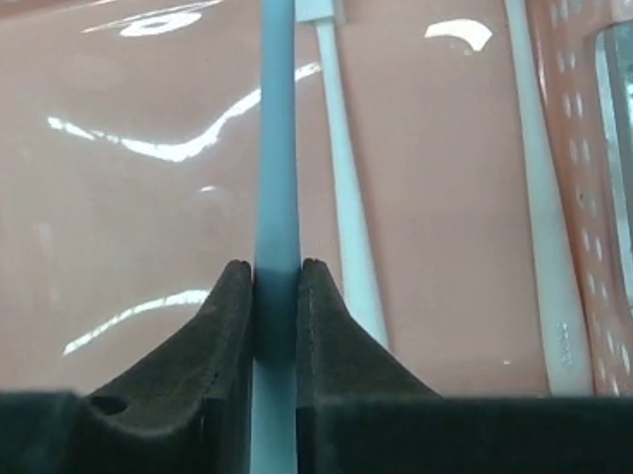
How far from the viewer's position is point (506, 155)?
23.9cm

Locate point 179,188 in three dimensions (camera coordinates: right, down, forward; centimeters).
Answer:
(-5.4, -2.0, 26.8)

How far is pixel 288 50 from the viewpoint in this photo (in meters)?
0.126

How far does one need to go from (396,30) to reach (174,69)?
0.088m

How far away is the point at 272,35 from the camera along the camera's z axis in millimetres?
124

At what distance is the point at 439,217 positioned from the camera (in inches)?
9.76

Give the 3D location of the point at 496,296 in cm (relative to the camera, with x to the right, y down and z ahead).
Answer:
(6.5, 2.1, 24.8)

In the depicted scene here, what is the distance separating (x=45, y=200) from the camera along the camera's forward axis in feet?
0.924

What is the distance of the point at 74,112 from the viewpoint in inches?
10.72

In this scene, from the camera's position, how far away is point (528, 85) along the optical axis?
0.227 meters

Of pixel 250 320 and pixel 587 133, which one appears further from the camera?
pixel 587 133

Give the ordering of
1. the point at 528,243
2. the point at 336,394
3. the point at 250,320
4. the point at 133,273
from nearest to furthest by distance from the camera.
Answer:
the point at 336,394 → the point at 250,320 → the point at 528,243 → the point at 133,273

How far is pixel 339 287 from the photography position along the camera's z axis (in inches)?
10.24

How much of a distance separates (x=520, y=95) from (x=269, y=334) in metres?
0.142

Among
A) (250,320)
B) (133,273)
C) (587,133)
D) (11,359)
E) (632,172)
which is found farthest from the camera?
(11,359)

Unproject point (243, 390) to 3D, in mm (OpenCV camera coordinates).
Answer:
(-11, 22, 100)

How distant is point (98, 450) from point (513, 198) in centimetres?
21.7

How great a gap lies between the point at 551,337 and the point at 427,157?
0.078 m

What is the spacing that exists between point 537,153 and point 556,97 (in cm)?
2.0

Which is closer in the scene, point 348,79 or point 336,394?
point 336,394

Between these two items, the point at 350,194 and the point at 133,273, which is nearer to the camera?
the point at 350,194

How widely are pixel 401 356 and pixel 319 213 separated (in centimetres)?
6.2

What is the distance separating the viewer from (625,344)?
0.638 ft
